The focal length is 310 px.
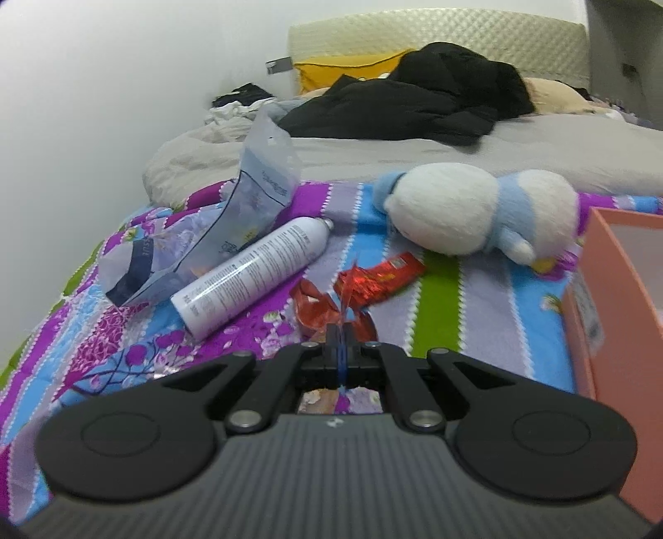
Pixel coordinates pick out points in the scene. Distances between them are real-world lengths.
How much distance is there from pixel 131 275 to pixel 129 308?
0.254ft

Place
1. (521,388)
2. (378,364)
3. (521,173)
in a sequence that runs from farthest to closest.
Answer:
(521,173), (378,364), (521,388)

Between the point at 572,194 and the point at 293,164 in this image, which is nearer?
the point at 572,194

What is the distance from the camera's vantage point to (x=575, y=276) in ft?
0.727

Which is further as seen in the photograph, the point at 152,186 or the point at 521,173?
the point at 152,186

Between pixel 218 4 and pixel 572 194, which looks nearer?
pixel 572 194

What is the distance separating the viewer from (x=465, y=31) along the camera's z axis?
1.214 meters

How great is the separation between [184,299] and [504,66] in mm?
800

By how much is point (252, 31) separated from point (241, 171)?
183.0cm

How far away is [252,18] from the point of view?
1445mm

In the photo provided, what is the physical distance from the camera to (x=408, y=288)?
12.51 inches

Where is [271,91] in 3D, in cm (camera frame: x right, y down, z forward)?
(-41.5, -105.8, 173.9)

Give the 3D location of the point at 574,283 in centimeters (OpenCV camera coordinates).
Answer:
(22.1, 2.4, 22.2)

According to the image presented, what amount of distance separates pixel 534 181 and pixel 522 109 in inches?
19.98

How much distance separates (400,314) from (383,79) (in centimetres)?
55.6

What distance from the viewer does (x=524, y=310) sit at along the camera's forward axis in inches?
10.36

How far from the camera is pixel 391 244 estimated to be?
0.386 metres

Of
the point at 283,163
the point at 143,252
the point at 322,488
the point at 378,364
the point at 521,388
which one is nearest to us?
the point at 322,488

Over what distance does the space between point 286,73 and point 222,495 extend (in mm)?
2020

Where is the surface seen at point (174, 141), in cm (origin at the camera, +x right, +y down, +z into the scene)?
(-43.8, -31.4, 71.0)

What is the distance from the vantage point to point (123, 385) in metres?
0.241

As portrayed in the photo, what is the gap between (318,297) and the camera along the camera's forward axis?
0.298 m

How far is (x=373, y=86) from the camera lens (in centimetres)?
59.4
